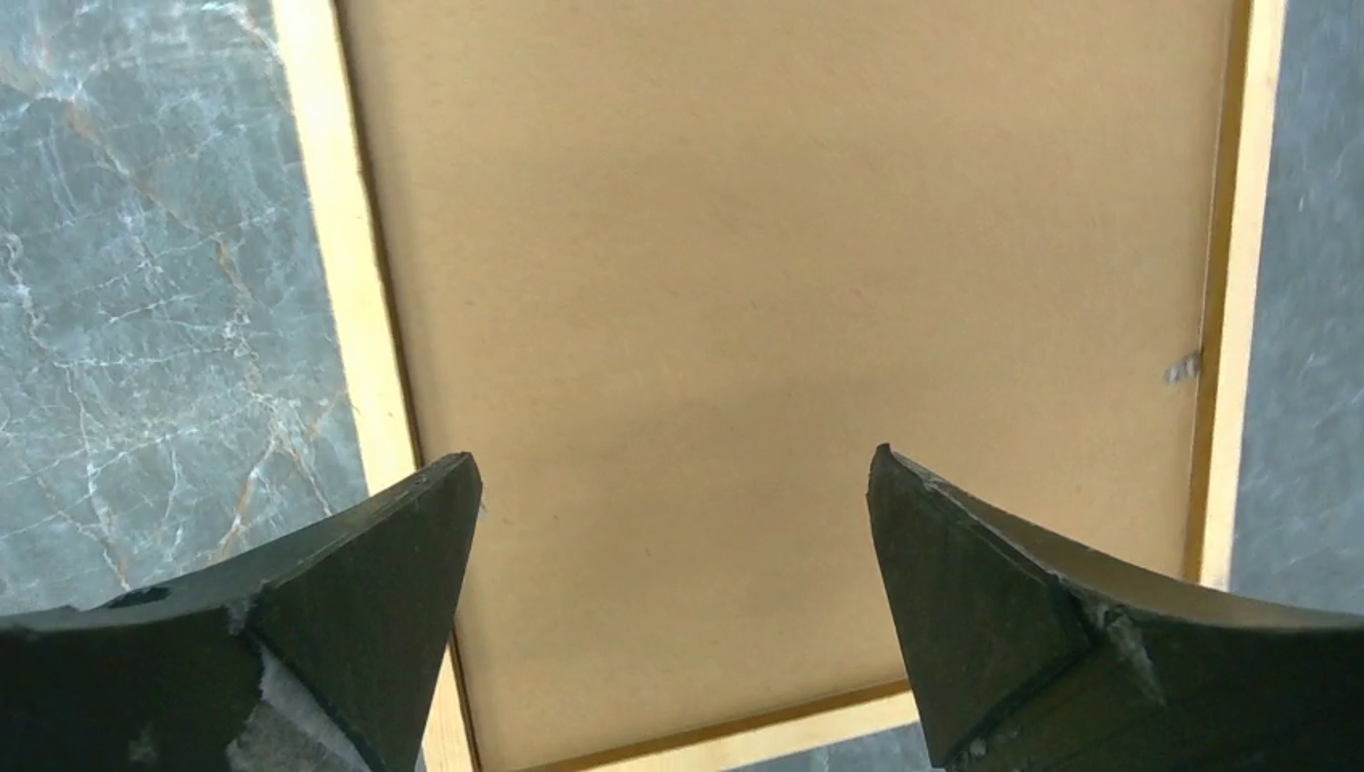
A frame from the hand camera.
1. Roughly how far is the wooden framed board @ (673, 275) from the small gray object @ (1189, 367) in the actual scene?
about 22.2 centimetres
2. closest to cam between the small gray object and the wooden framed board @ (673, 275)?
the wooden framed board
